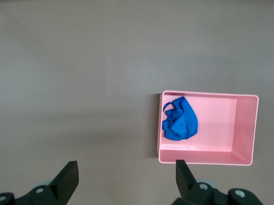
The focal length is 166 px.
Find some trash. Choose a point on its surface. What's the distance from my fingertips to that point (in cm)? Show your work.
Where the fingertips would meet: pixel (127, 163), depth ≈ 16.4 cm
Trash: pixel (181, 120), depth ≈ 59.3 cm
Ahead = object depth − fingertip depth = 59.3 − 16.4 = 42.9 cm
Right of the fingertips ≈ 16.6 cm
Down from the fingertips ≈ 0.2 cm
Total distance = √(ahead² + right² + down²) = √(42.9² + 16.6² + 0.2²) = 46.0 cm
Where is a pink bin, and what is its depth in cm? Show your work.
Location: (205, 157)
Edges: (205, 164), (209, 93)
Apparent size = √((209 − 205)² + (164 − 93)²) = 71 px
Real size ≈ 26.2 cm
Distance = focal length × real size / apparent size = 166 × 26.2 / 71 = 61.3 cm
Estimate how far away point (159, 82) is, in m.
0.627
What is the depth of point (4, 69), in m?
0.607
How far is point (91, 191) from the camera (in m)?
0.656
